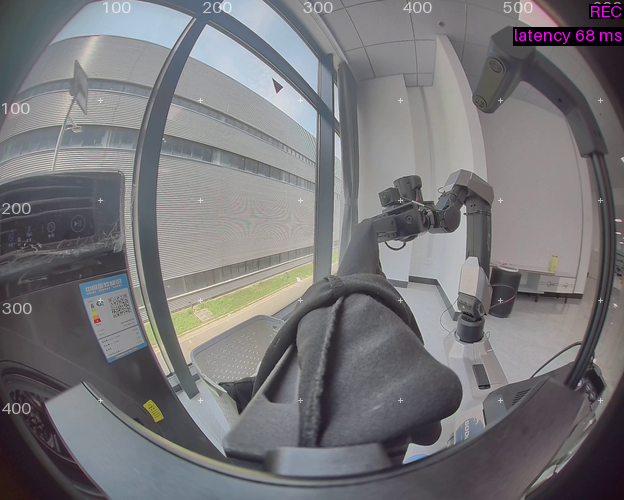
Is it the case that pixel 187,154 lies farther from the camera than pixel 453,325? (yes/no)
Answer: No.
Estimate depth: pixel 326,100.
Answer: 1.40 metres.
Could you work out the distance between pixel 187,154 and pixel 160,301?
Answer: 0.61 metres.
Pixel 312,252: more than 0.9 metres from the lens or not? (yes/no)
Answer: Yes.
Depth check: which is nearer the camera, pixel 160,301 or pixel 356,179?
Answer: Pixel 160,301.
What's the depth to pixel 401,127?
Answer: 1.67 metres.
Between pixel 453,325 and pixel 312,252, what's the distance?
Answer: 1.42 metres.
